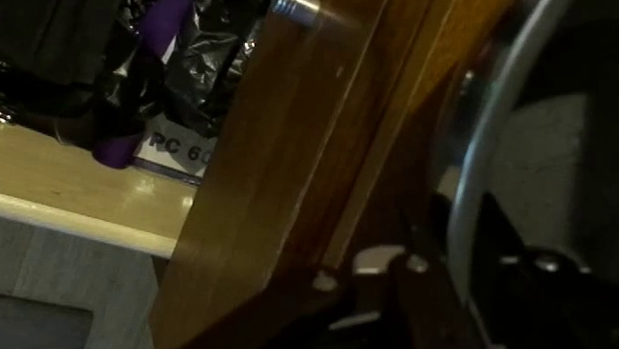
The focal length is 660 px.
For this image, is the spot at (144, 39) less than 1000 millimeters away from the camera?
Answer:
Yep
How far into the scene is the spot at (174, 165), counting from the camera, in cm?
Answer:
I'd say 47.7 centimeters.
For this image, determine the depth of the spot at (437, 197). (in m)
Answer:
The camera is 0.147 meters from the spot at (437, 197).
